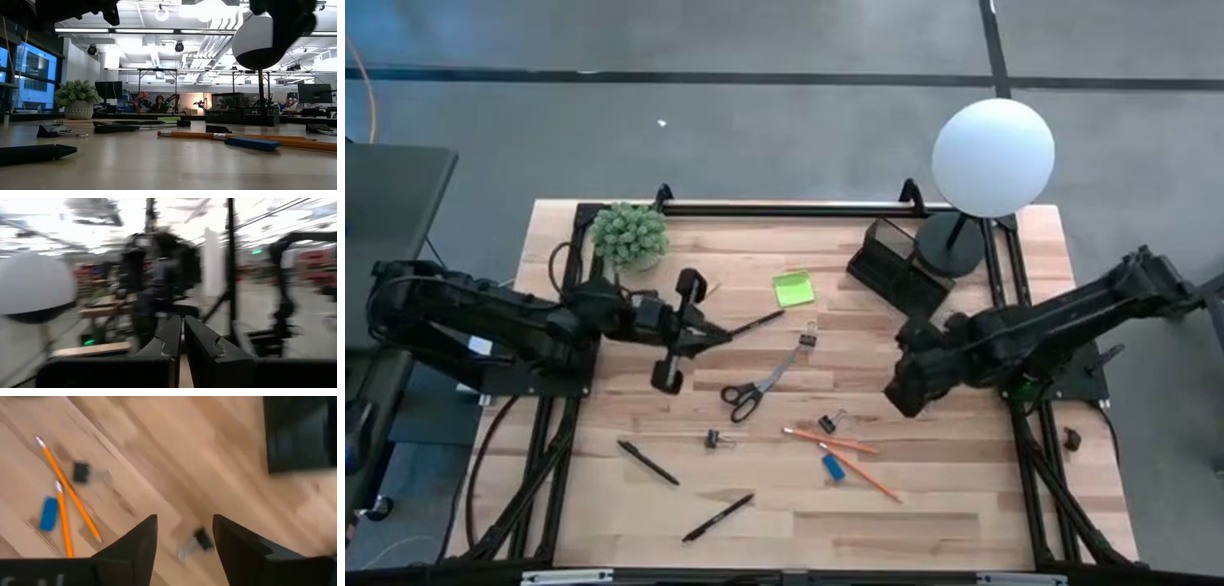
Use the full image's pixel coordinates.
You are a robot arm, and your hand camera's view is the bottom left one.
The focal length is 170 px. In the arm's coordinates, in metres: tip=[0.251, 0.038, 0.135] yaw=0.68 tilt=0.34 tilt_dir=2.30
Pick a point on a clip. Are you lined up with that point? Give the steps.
Clip: at (196, 542)
Where the gripper would land: (180, 501)
Offset right in the picture ≈ 0.024 m
Offset up in the picture ≈ -0.064 m
Picture right, in the arm's axes = (cos(yaw), sin(yaw)) = (cos(0.68), sin(0.68)) = (0.778, 0.629)
Picture up, in the arm's axes = (-sin(yaw), cos(yaw)) = (-0.629, 0.778)
Move = offset right × picture right + offset up × picture up = 0.024 × (0.778, 0.629) + (-0.064) × (-0.629, 0.778) = (0.059, -0.035) m
New position = tip + move = (0.251, 0.038) + (0.059, -0.035) = (0.310, 0.003) m
Distance to move = √(0.059² + (-0.035)²) = 0.069 m
Lined up (within 0.02 m)? 0.069 ≥ 0.02, so no
